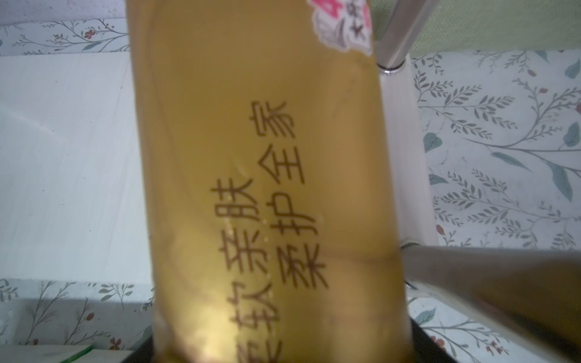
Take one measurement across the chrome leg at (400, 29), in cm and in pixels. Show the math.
Physical size ≈ 2.4 cm
Edge pixels: (388, 22), (416, 38)
Size in the image = √((416 − 388)² + (38 − 22)²) = 32 px
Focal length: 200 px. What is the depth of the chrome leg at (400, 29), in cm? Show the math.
Depth = focal length × physical size / size in the image = 200 × 2.4 / 32 = 15.0 cm
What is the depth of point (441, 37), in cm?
20.5
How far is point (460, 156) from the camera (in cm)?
22.3
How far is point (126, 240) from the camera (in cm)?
15.6
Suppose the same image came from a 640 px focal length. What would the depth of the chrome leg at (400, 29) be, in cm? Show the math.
Depth = focal length × physical size / size in the image = 640 × 2.4 / 32 = 48.0 cm
